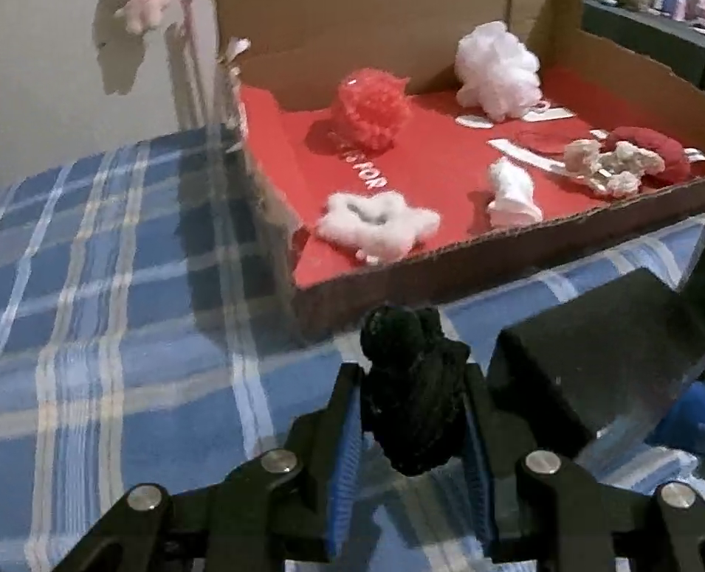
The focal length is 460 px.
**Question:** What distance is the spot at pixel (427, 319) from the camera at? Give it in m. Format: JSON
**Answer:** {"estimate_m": 0.117}

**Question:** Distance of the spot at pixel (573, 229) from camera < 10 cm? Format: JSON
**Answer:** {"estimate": false}

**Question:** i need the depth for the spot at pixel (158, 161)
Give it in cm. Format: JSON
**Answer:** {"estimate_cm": 34.4}

